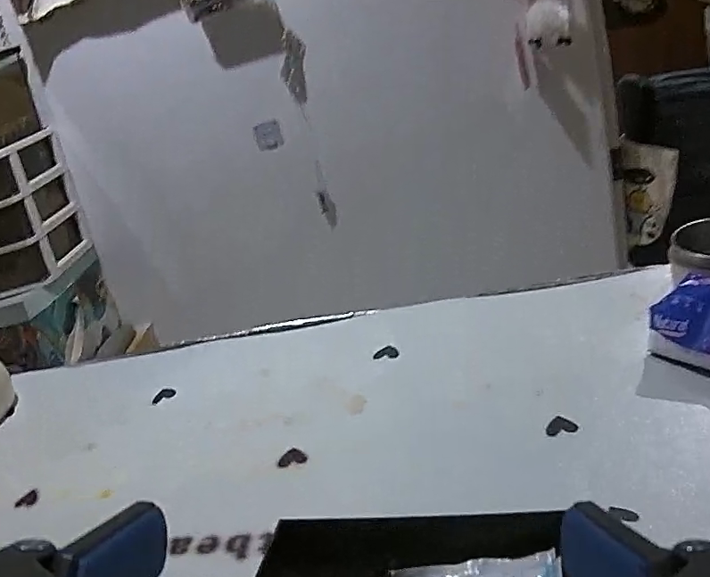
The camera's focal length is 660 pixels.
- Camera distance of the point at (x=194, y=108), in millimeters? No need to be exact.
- approximately 1296 mm
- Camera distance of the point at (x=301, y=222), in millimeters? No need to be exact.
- approximately 1377 mm
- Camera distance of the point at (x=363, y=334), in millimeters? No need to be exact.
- approximately 738 mm
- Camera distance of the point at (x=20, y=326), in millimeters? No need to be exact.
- approximately 1189 mm
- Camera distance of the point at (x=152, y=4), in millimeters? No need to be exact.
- approximately 1194 mm
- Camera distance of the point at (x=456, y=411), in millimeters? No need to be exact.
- approximately 573 mm
